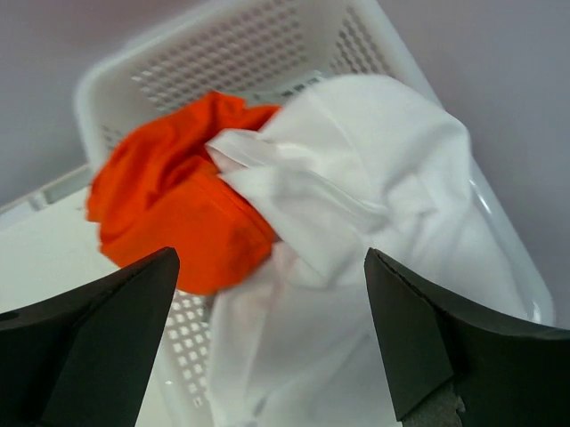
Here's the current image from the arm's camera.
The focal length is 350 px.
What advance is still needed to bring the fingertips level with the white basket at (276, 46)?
10.2in.
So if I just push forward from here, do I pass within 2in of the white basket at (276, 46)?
Yep.
